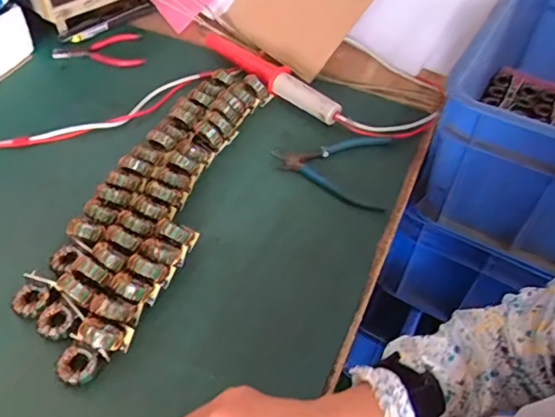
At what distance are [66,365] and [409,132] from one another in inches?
19.09

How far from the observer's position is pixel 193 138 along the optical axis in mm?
609

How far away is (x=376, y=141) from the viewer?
2.129 ft

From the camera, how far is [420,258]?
716mm

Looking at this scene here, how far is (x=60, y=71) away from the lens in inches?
28.04

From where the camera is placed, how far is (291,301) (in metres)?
0.499

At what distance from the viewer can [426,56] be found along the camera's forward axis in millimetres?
1064

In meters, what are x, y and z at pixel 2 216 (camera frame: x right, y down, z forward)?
(-0.291, 0.009, 0.534)

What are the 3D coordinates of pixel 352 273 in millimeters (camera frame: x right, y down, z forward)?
(77, 66, 519)

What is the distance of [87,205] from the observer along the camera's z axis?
20.38 inches

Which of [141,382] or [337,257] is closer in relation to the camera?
[141,382]

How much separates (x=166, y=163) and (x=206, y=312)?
184mm

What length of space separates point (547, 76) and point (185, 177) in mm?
631

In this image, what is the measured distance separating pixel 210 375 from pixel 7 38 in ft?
1.760

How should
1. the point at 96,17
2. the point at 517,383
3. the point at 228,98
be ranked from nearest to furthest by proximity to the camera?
the point at 517,383 < the point at 228,98 < the point at 96,17

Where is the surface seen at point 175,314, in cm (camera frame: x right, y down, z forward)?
(-9.7, 10.0, 47.6)

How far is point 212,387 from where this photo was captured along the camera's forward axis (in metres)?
0.436

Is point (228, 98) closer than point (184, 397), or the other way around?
point (184, 397)

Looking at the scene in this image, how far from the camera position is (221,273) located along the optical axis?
511 millimetres

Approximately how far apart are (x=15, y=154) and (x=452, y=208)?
1.746 ft

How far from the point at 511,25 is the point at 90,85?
2.008 feet

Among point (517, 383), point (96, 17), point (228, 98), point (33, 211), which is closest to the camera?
point (517, 383)
